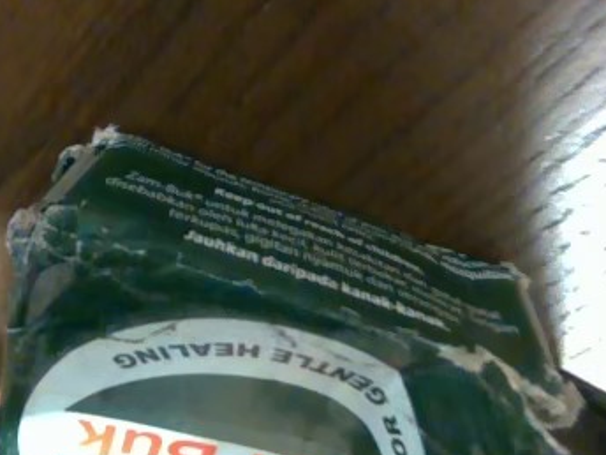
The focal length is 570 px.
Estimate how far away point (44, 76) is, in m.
0.07
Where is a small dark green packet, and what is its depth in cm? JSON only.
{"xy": [282, 381], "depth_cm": 6.3}
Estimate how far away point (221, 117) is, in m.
0.07
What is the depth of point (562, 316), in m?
0.09
